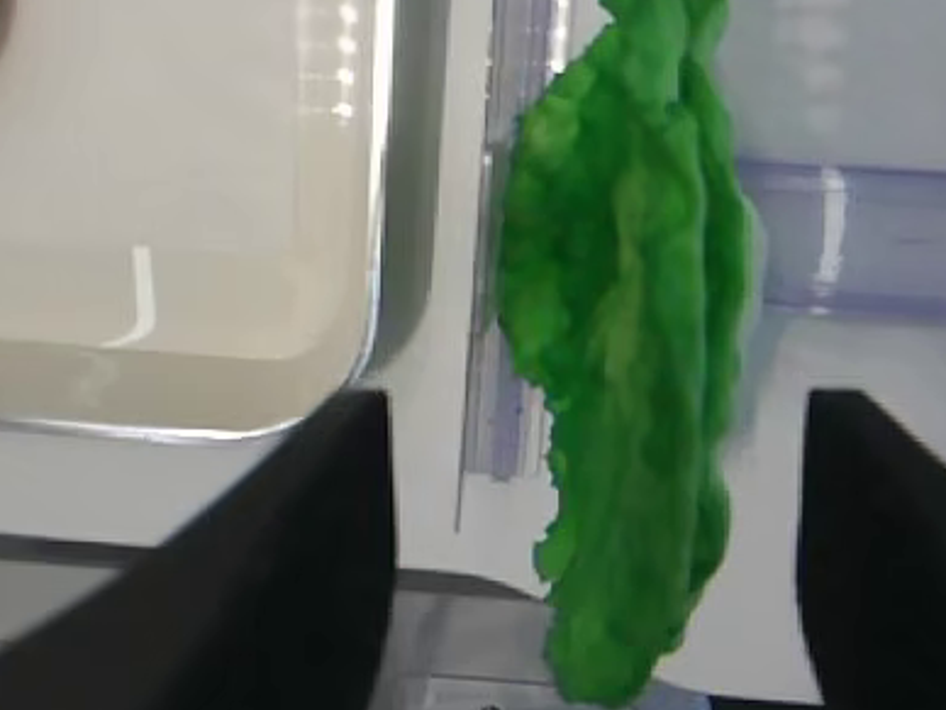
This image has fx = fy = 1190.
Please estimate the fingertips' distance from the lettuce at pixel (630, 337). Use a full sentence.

From the end effector fingertips to the lettuce at pixel (630, 337) it is 0.048 m.

